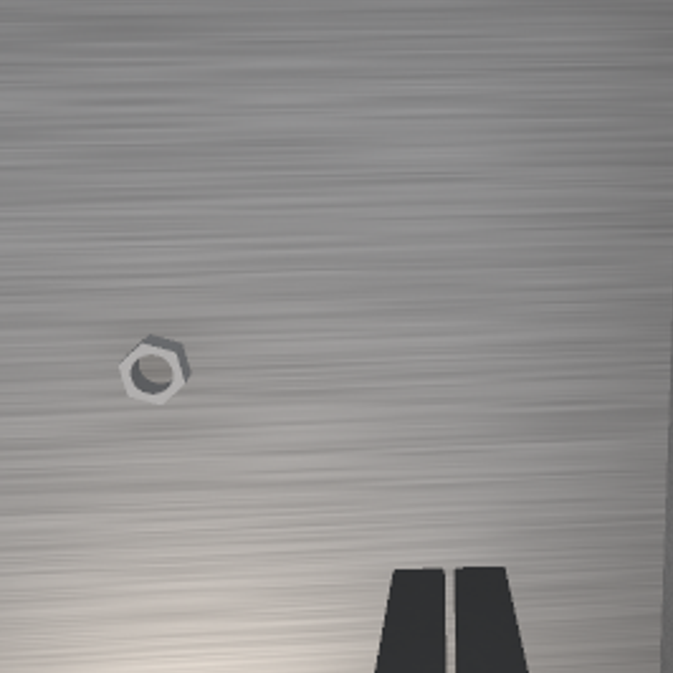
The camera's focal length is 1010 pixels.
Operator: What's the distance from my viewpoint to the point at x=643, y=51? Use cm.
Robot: 15.6 cm
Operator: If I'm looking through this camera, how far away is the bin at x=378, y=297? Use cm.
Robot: 17.1 cm
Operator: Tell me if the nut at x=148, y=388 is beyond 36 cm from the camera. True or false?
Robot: false
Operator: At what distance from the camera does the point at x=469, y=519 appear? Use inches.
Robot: 7.2 in
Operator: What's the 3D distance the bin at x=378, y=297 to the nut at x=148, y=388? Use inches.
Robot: 1.6 in
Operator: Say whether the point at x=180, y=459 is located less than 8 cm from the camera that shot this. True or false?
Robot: false
